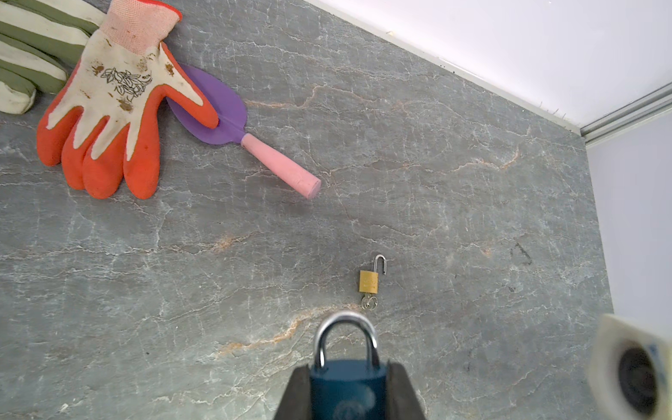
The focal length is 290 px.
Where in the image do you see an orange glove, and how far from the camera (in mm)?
(112, 100), 295 mm

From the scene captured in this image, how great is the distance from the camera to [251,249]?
0.323m

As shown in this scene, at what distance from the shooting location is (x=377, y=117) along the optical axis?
438mm

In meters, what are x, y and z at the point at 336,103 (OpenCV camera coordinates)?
(0.002, -0.142, 0.418)

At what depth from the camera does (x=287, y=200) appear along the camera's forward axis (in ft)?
1.158

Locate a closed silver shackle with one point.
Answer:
(345, 323)

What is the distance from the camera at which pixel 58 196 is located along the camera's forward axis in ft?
0.904

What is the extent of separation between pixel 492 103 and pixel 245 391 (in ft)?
1.936

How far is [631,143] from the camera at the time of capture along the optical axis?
58.8 centimetres

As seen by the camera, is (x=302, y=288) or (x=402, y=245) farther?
(x=402, y=245)

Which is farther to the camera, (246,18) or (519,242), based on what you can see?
(519,242)

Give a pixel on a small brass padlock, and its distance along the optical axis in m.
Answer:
(369,281), 0.351 m

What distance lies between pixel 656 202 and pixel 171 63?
811 millimetres

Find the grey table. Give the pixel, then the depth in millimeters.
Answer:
(459, 190), 459 millimeters

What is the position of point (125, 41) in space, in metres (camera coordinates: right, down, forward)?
(-0.225, -0.168, 0.320)

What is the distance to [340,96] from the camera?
0.424 metres

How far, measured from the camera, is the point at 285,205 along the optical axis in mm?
350

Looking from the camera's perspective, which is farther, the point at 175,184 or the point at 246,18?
the point at 246,18

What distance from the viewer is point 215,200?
1.059 ft

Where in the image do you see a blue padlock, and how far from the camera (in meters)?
(348, 407), 0.074 meters

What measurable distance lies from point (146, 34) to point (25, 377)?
1.049 ft

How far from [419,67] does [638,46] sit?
376mm

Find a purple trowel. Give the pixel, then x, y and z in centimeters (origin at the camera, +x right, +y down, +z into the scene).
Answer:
(277, 163), at (-6.6, -4.9, 33.3)
